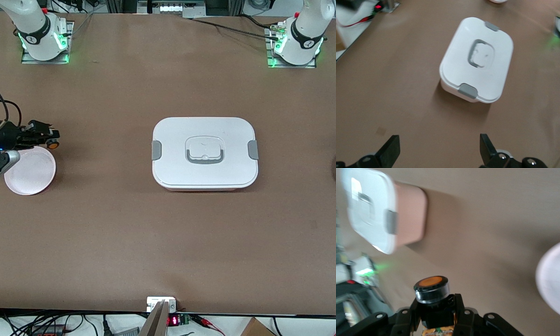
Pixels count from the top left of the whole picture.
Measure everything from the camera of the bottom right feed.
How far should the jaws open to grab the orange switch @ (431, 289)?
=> about 34 mm
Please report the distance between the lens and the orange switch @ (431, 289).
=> about 126 mm
